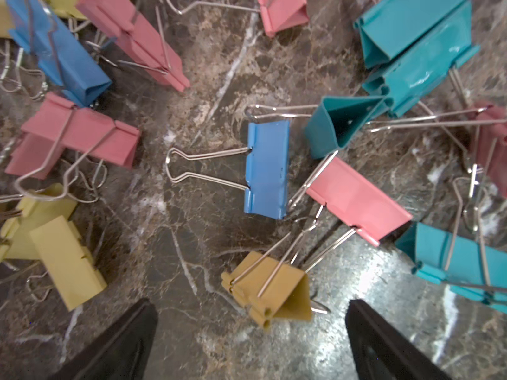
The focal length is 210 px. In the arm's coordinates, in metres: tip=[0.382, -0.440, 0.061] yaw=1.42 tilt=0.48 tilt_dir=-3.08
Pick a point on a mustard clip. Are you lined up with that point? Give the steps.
Mustard clip: pixel (269, 285)
Going straight down, the gripper lands at: (254, 290)
Error right in the picture ≈ 0.008 m
Error up in the picture ≈ 0.002 m
Picture right, in the arm's axes = (cos(yaw), sin(yaw)) = (cos(1.42), sin(1.42)) = (0.150, 0.989)
Picture up, in the arm's axes = (-sin(yaw), cos(yaw)) = (-0.989, 0.150)
Move = error right · picture right + error up · picture up = 0.008 · (0.150, 0.989) + 0.002 · (-0.989, 0.150) = (-0.001, 0.008) m
Goal = tip + move = (0.382, -0.440) + (-0.001, 0.008) = (0.381, -0.432) m
Distance to move = √((-0.001)² + 0.008²) = 0.008 m
Lined up (within 0.02 m)? 0.008 < 0.02, so yes
